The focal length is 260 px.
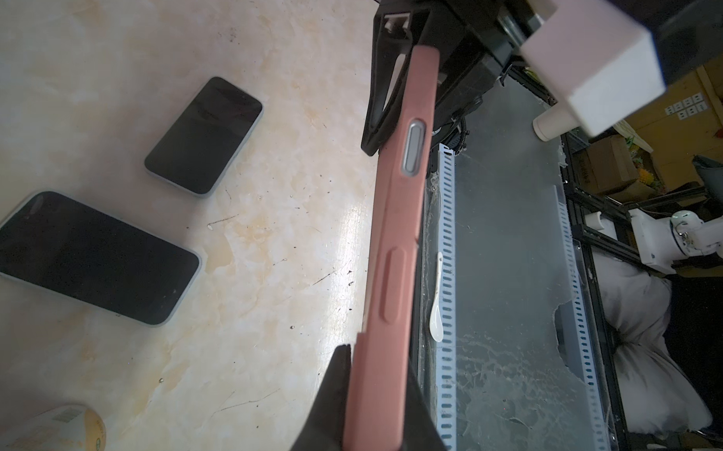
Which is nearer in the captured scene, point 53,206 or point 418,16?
point 418,16

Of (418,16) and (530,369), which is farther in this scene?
(530,369)

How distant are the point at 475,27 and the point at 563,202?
0.706 meters

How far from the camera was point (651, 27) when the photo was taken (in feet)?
0.194

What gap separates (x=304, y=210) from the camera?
356 mm

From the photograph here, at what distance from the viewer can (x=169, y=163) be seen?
29.2 centimetres

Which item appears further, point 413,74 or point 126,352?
point 126,352

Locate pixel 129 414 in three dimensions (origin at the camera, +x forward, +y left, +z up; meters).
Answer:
(0.241, 0.205, -0.155)

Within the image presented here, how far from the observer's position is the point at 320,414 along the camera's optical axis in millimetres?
64

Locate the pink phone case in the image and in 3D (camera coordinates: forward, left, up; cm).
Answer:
(394, 252), at (6.9, -0.9, -0.6)

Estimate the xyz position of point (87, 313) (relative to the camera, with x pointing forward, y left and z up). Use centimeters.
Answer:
(24.3, 24.8, -7.4)

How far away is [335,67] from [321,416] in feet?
1.584

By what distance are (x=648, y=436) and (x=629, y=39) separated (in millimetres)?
938

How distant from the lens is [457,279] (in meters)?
0.439

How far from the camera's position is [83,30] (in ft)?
0.954

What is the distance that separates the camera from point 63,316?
237 mm

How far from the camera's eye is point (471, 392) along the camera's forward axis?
0.397m

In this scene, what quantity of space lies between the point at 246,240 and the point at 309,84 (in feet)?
0.827
